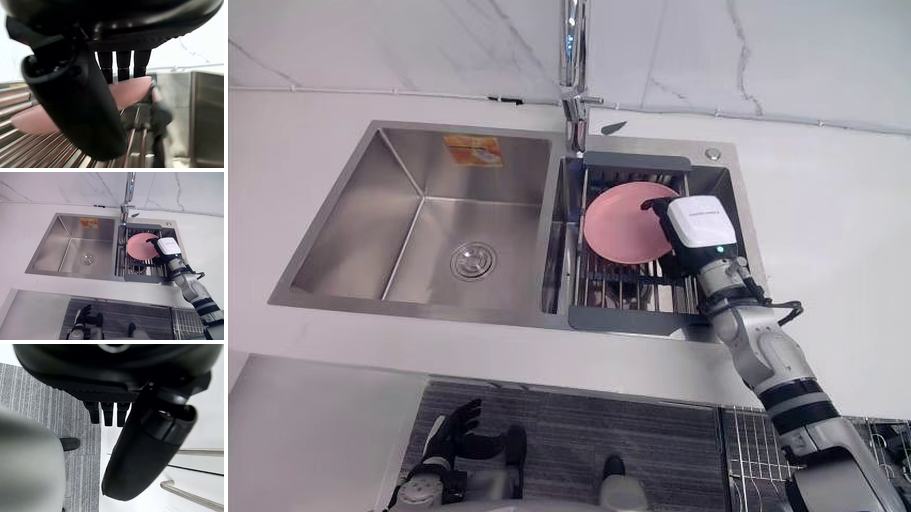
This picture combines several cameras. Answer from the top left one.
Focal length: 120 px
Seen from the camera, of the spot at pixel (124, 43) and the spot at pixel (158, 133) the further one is the spot at pixel (158, 133).
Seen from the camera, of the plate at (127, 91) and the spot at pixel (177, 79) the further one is the spot at pixel (177, 79).
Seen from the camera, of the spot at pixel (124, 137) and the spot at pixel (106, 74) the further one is the spot at pixel (106, 74).
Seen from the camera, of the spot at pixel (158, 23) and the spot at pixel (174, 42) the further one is the spot at pixel (174, 42).
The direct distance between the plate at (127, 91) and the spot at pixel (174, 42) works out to 12.5 inches.
